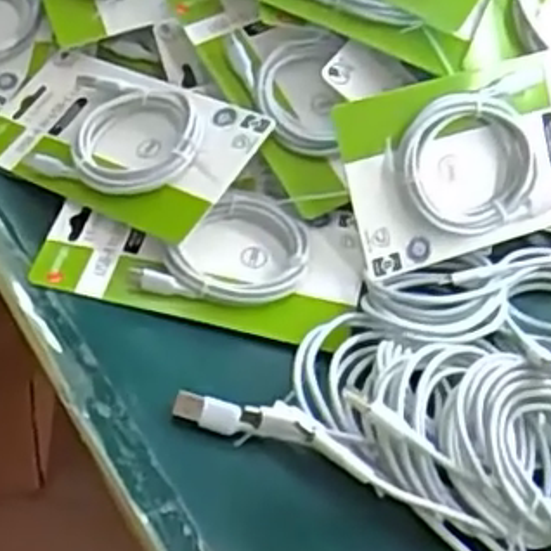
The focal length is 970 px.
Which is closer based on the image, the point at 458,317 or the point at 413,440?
the point at 413,440

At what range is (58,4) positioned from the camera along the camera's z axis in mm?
646

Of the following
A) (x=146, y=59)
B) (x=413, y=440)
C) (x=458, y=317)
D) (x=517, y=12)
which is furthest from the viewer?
(x=146, y=59)

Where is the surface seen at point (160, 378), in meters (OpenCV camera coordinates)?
(-0.058, 0.052, 0.494)

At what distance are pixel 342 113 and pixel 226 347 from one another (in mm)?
143

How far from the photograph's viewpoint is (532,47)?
562mm

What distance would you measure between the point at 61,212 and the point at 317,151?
156 millimetres

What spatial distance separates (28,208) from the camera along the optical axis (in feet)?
1.891

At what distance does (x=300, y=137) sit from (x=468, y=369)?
0.178 metres

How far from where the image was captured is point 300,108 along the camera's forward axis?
59.1 cm

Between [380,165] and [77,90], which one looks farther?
[77,90]

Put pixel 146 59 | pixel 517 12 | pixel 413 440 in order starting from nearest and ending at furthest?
pixel 413 440, pixel 517 12, pixel 146 59

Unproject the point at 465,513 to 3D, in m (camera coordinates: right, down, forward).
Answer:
(0.084, 0.105, 0.439)

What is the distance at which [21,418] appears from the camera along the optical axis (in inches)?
44.55

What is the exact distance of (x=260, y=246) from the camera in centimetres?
55.5

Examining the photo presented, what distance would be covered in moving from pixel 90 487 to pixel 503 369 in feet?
2.798

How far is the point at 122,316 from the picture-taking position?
52.0 centimetres

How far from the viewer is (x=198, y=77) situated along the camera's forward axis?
2.021 ft

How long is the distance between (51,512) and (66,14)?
76.2cm

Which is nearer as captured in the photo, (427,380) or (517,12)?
(427,380)

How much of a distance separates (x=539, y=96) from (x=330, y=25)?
13.1 cm

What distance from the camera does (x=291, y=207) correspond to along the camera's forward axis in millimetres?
555

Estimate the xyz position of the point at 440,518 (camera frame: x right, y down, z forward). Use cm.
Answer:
(7.3, 10.6, 43.7)
